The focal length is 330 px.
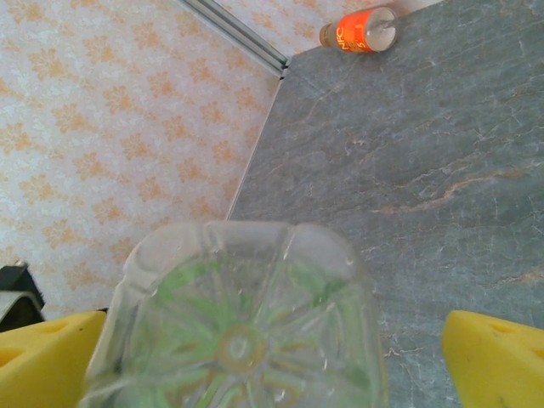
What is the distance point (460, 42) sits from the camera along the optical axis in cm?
41.5

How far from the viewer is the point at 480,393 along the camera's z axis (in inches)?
2.95

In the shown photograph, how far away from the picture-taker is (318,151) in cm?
55.9

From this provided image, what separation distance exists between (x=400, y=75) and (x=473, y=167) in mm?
194

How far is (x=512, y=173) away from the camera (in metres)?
0.318

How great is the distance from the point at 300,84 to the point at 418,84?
28.7 centimetres

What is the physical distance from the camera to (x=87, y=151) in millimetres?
635

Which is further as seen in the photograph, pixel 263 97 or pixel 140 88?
pixel 263 97

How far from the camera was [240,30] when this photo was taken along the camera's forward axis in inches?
29.12

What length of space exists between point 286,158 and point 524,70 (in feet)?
1.238

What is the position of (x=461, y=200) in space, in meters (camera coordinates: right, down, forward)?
(0.196, -0.001, 0.346)

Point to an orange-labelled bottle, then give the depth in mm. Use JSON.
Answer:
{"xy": [361, 29], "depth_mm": 483}

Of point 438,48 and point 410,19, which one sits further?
point 410,19

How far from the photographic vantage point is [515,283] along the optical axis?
286 mm

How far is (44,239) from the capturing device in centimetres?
62.0

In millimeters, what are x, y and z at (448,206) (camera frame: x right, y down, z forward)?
(186, 5, 356)

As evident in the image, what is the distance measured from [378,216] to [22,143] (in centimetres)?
61.0
